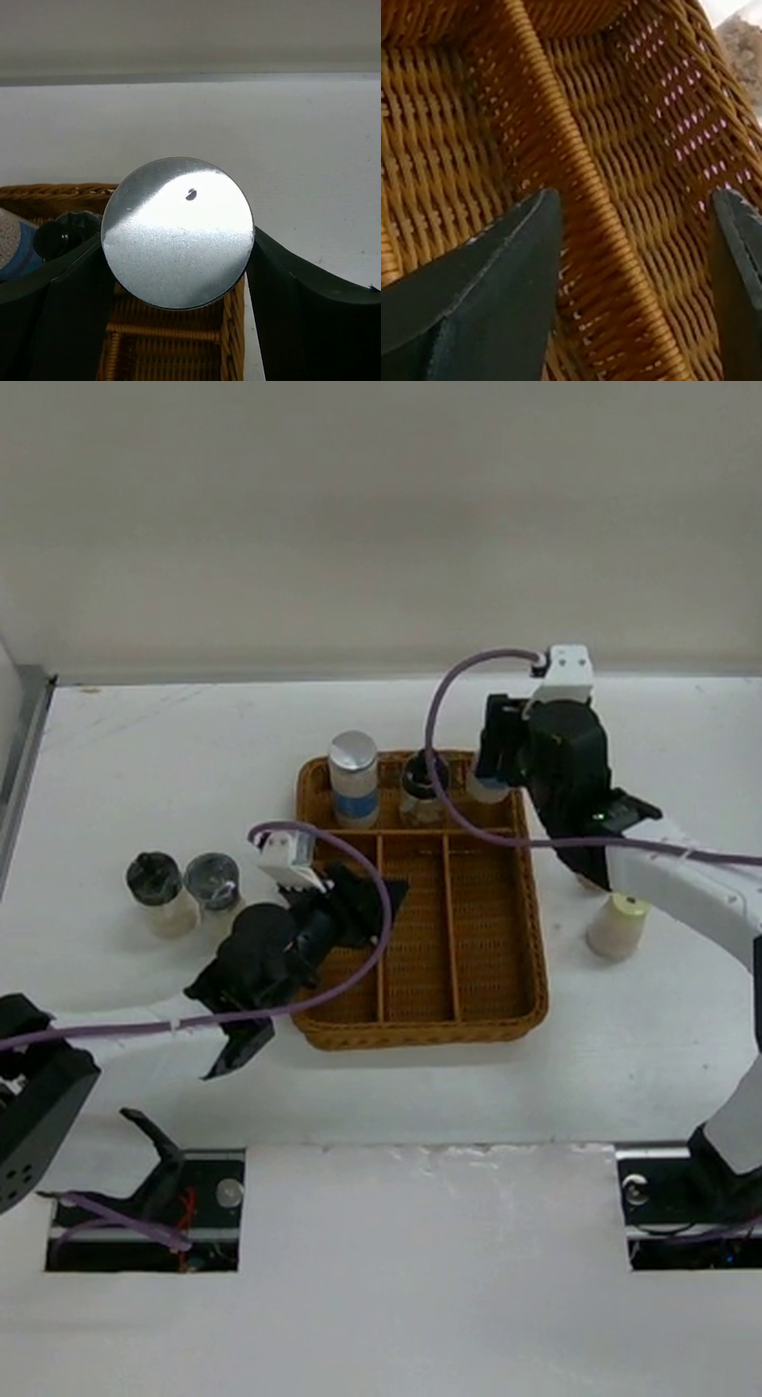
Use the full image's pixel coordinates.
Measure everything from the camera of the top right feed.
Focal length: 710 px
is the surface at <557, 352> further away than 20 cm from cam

Yes

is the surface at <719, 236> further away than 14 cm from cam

No

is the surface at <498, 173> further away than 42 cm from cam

No

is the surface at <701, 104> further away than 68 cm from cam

No

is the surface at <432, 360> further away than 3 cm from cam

Yes

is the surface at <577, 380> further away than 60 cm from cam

No

